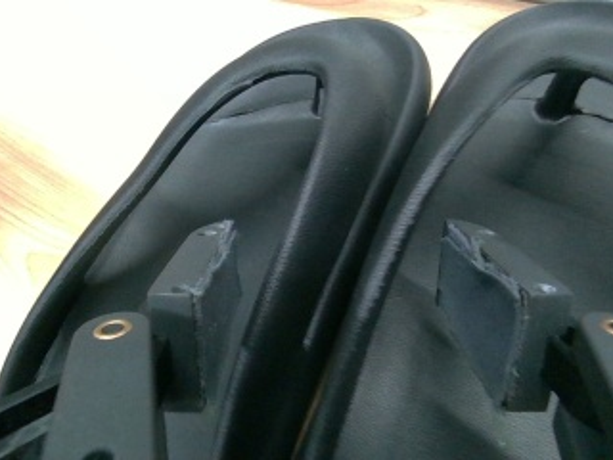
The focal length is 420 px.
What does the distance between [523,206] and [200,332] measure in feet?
0.432

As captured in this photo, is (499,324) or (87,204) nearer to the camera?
(499,324)

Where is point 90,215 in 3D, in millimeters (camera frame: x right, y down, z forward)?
(-109, -7, 209)

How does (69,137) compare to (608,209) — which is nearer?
(608,209)

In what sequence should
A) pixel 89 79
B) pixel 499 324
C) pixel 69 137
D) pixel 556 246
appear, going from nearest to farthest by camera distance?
pixel 499 324, pixel 556 246, pixel 69 137, pixel 89 79

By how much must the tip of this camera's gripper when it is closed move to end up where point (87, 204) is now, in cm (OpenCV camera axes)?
(-12.2, -2.0, 10.2)

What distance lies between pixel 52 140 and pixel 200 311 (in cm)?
23.5

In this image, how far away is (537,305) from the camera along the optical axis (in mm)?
69

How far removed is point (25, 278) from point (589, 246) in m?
0.235

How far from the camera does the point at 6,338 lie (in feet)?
0.603

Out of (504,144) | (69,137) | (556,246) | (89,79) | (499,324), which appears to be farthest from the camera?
(89,79)

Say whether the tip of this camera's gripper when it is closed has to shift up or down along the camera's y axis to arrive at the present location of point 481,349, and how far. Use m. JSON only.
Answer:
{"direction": "down", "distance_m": 0.017}

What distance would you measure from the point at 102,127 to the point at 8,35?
185 millimetres

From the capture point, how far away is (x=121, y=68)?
0.271 m

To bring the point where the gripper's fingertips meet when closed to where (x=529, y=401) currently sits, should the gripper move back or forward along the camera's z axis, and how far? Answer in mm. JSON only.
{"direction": "back", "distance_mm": 41}

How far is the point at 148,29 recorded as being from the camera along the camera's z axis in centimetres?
28.7

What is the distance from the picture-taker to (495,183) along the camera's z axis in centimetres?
16.3

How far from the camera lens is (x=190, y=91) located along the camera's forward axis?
24.1 cm

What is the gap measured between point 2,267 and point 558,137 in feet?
0.855

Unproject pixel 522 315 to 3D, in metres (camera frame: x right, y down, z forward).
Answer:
(0.036, 0.014, 0.070)

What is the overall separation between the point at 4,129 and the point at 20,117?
0.47 inches

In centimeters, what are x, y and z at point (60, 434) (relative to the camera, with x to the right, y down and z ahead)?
(-2.9, 2.4, 4.9)

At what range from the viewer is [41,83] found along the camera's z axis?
28.7 centimetres

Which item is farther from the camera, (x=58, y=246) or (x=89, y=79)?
(x=89, y=79)

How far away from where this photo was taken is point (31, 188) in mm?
232

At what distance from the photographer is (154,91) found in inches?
9.83

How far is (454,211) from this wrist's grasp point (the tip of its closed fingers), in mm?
73
